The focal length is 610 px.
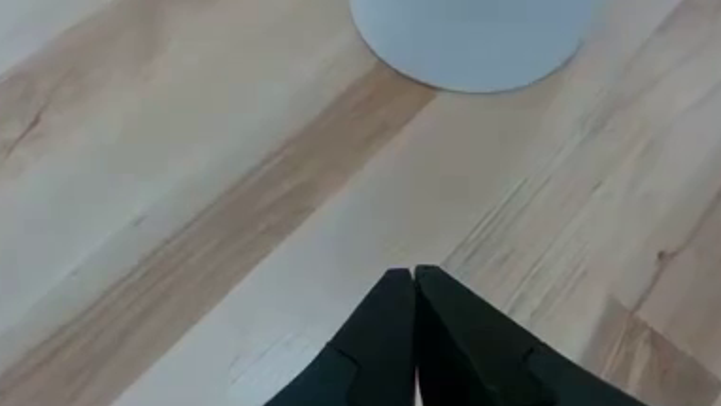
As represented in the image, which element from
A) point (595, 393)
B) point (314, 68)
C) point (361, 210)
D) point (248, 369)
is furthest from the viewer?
point (314, 68)

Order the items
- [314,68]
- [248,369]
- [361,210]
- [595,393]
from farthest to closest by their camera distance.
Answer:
[314,68] → [361,210] → [248,369] → [595,393]

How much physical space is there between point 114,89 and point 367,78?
9.7cm

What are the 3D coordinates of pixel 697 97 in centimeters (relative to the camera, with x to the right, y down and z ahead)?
(12.6, -4.0, 22.8)

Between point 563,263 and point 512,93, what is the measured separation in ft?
0.22

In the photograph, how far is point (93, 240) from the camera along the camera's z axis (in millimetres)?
204

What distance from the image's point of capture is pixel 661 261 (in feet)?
0.66

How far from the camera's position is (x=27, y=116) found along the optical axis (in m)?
0.23

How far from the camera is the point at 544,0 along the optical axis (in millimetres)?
191

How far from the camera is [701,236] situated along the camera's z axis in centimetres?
20.4

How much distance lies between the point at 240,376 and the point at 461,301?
4.49 inches

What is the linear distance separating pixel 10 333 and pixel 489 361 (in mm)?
175

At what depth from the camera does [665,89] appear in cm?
23.0

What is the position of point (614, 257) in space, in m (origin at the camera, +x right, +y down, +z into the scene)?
(0.083, 0.018, 0.201)

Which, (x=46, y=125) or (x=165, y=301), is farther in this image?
(x=46, y=125)

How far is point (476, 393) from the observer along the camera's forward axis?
0.232ft

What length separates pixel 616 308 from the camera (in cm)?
19.4

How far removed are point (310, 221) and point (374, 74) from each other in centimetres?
6.5

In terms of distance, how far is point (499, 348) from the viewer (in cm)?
7.4

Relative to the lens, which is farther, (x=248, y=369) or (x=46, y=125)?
(x=46, y=125)

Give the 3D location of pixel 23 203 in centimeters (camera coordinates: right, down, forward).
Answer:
(-11.7, 0.0, 21.1)

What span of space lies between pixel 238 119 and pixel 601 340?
0.473ft

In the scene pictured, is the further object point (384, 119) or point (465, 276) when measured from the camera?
point (384, 119)
